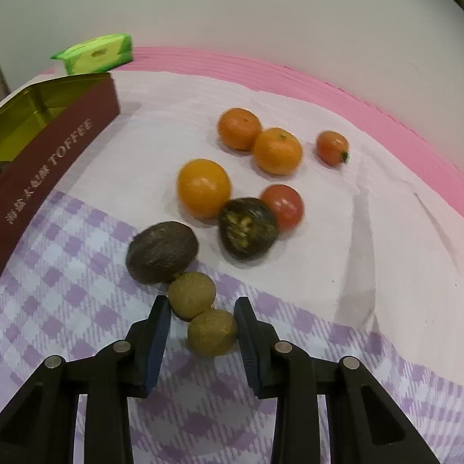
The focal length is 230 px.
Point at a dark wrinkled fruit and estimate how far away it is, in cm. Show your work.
Position in the image: (247, 222)
Opposite edges: (245, 198), (251, 258)
Size in the image = sqrt((251 - 245)^2 + (258 - 198)^2) = 60 px
Physical size ≈ 3.4 cm
Depth = focal length * physical size / size in the image = 230 * 3.4 / 60 = 13.0 cm
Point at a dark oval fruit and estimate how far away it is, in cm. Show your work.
Position in the image: (161, 251)
Opposite edges: (128, 270), (195, 236)
Size in the image = sqrt((195 - 128)^2 + (270 - 236)^2) = 75 px
Physical size ≈ 3.9 cm
Depth = focal length * physical size / size in the image = 230 * 3.9 / 75 = 12.0 cm
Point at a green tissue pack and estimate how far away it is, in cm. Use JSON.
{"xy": [102, 54], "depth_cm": 27.1}
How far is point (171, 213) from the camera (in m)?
0.156
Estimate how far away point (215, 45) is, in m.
0.323
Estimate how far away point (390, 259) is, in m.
0.136
